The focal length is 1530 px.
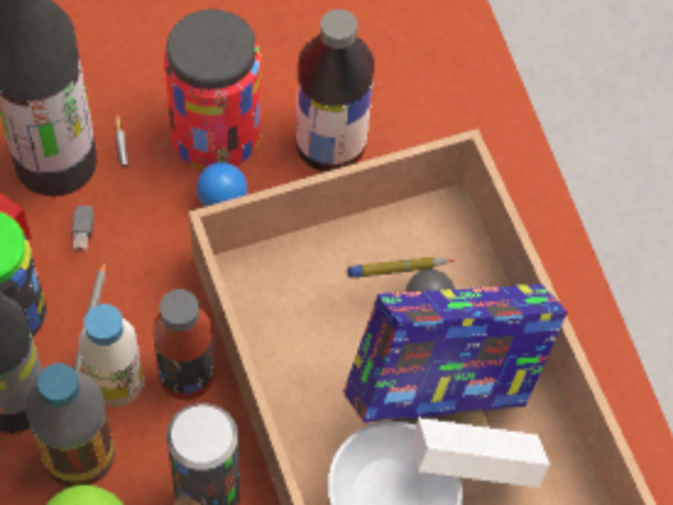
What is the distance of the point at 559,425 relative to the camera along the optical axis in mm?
1278

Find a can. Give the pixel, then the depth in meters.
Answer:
(204,457), 1.110 meters

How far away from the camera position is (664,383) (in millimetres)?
2297

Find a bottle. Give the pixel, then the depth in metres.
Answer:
(334, 94), 1.286 metres

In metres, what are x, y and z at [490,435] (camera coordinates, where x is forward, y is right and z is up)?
(1.204, 0.120, -0.143)

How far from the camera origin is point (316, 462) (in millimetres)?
1252

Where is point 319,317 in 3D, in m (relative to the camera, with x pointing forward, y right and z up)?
(1.317, -0.015, -0.056)

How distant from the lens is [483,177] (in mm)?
1329

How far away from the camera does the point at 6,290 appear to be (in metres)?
1.204

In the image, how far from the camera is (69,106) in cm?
126.8

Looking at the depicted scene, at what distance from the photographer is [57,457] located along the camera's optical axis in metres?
1.177

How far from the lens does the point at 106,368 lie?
3.953ft
